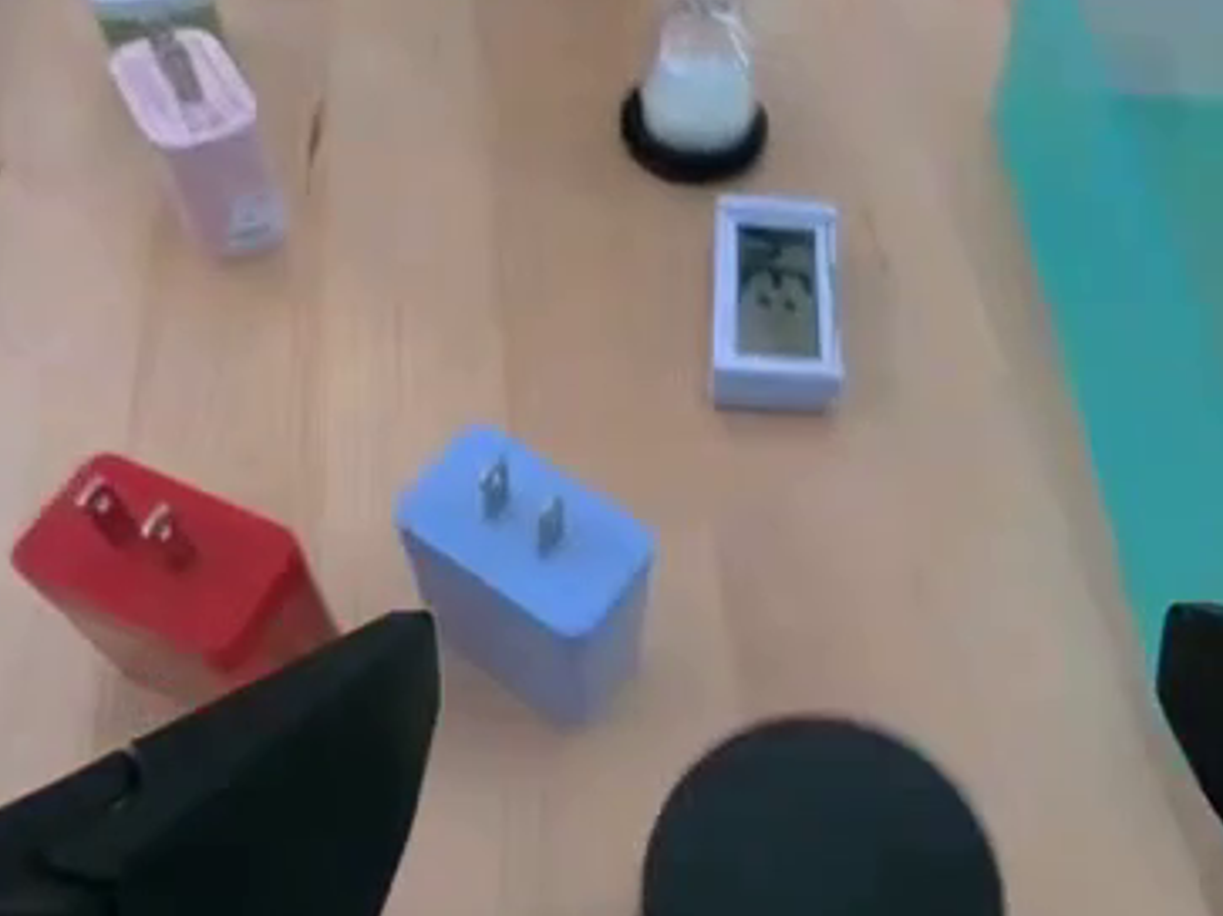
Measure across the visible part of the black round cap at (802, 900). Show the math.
Actual size ~ 4.5 cm
Edge pixels: (641, 900), (1002, 900)
Apparent size = 1002 - 641 = 361 px
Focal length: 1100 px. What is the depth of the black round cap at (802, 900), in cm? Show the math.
Distance from the camera = focal length * actual size / apparent size = 1100 * 4.5 / 361 = 13.7 cm
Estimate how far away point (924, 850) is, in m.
0.138
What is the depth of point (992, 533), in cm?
28.3
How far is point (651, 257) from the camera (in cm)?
32.0
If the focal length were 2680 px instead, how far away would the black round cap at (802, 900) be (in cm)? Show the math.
Distance from the camera = focal length * actual size / apparent size = 2680 * 4.5 / 361 = 33.4 cm
